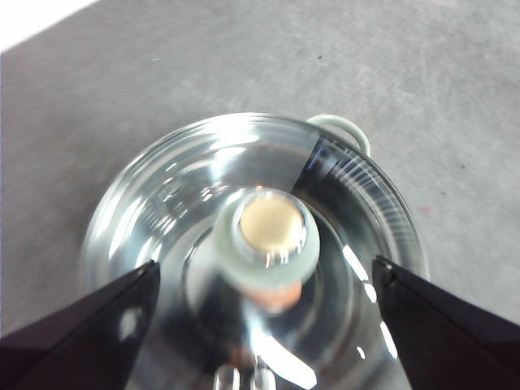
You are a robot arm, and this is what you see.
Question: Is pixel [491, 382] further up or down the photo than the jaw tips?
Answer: down

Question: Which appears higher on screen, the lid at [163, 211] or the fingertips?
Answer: the lid at [163, 211]

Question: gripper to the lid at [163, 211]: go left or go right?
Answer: left

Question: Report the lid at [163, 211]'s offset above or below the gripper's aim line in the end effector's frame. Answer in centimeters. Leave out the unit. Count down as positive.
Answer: 4.8

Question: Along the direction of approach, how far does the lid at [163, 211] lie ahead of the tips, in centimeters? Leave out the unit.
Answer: 16.8

